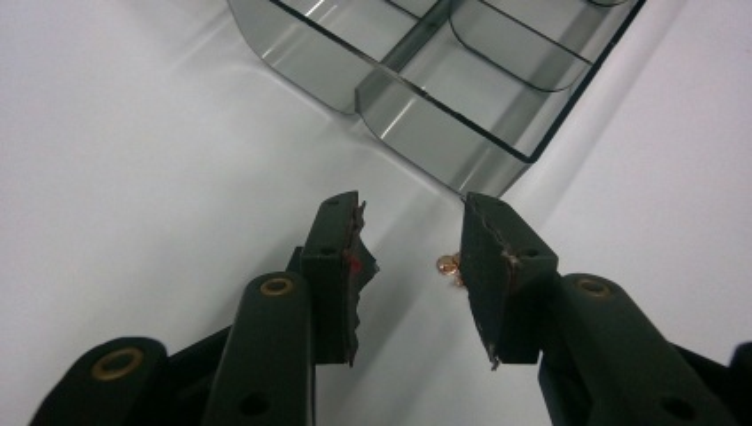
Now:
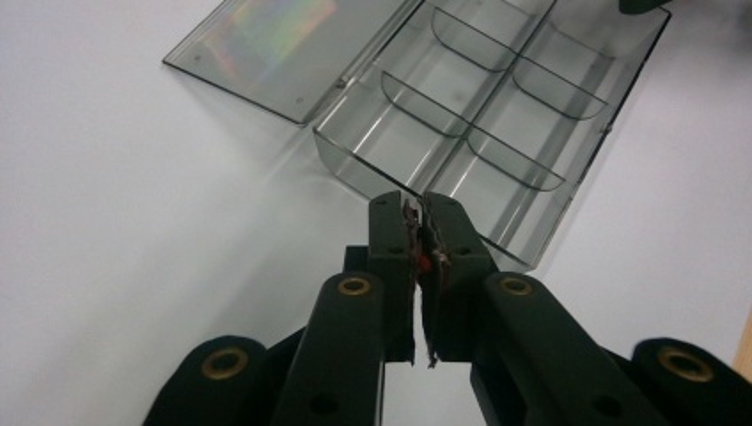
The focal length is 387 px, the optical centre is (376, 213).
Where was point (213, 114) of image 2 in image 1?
out of view
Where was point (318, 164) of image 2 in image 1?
[245, 50]
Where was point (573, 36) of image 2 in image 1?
out of view
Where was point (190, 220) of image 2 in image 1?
[63, 114]
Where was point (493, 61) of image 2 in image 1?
out of view
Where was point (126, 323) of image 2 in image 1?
out of view
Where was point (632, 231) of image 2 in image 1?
[687, 155]
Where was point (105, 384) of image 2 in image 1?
out of view
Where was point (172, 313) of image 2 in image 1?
[16, 233]
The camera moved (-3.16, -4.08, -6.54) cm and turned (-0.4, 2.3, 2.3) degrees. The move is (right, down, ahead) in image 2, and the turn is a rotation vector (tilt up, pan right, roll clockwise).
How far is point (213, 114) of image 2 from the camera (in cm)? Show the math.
Same point in image 1: out of view, so can't triangulate
Depth by eye: about 23.7 cm
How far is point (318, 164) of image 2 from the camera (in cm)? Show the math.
Same point in image 1: (245, 50)
Lens distortion: small
Corrected for the turn = (245, 50) rotated by (0.4, -2.3, -2.3) degrees = (220, 50)
Disparity in y = 50 - 164 = -114 px
Pixels from centre = 50 - 213 = -163 px
Depth = (focal length * move down - pixels from centre * move ahead) / disparity = (387 * (-4.08) - (-163) * (-6.54)) / (-114) = (-1578.96 - 1066.02) / (-114) = -2644.98 / (-114) = 23.2 cm
